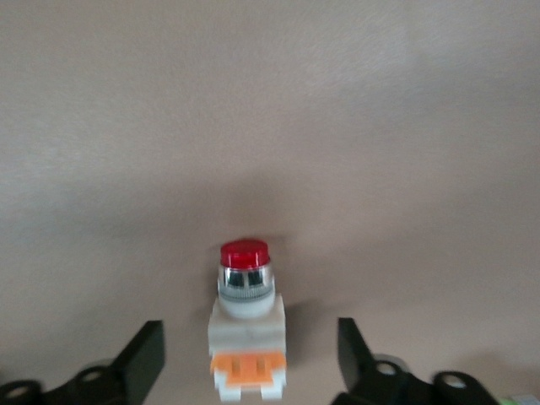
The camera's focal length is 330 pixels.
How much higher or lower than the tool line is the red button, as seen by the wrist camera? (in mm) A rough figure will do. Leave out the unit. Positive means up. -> 42
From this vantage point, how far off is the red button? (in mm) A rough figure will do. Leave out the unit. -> 148
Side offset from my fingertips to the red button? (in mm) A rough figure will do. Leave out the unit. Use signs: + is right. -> -2
